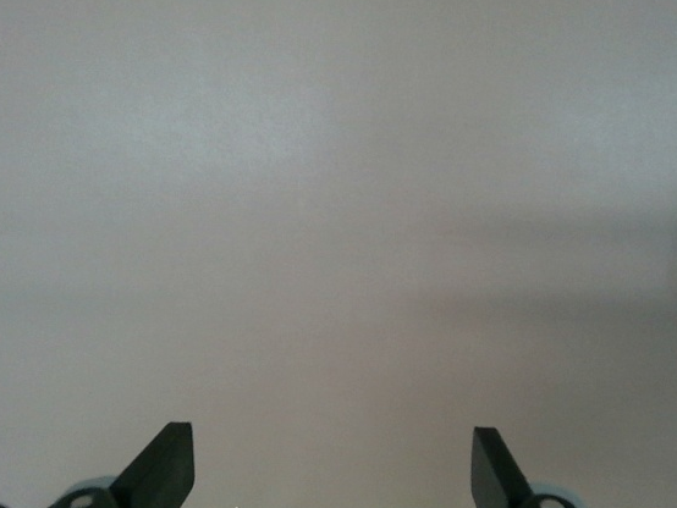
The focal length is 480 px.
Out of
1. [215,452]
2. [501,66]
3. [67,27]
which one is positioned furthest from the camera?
[215,452]

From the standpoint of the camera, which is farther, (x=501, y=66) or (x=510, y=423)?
(x=510, y=423)

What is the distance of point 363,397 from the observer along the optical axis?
0.60 meters

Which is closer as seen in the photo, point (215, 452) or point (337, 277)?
point (337, 277)

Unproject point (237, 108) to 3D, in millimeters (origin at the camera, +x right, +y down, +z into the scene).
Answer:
(-115, -167, 558)

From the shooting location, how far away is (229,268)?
23.17 inches

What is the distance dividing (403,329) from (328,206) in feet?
0.58

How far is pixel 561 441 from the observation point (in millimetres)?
587

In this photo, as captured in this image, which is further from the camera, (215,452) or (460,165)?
(215,452)

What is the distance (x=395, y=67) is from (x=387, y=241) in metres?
0.20

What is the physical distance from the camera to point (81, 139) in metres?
0.58

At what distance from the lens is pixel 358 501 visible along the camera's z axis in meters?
0.62

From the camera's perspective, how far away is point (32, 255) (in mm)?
608

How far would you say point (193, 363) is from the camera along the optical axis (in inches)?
24.11

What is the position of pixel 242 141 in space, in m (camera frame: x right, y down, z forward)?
(-0.111, -0.131, 0.564)

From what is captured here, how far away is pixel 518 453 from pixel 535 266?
24.9 cm

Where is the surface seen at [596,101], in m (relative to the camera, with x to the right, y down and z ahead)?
(0.291, -0.171, 0.523)

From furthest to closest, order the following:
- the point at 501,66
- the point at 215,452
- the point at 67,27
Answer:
the point at 215,452 > the point at 67,27 > the point at 501,66

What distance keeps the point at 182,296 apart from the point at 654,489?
0.66 m

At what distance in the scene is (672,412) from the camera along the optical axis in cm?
56.9

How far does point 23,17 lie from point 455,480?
76.5 cm

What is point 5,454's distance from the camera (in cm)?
65.5

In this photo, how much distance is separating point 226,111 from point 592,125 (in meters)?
0.42
